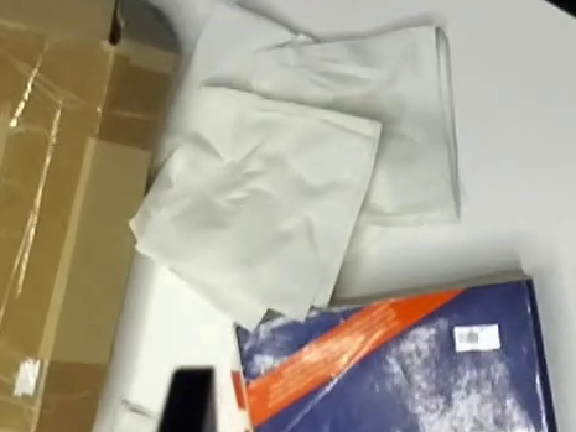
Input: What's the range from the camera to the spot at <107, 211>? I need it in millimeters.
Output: about 557 mm
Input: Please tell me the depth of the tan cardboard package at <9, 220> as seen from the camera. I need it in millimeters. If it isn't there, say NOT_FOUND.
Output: about 550 mm
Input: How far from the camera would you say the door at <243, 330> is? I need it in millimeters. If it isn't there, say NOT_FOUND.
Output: NOT_FOUND
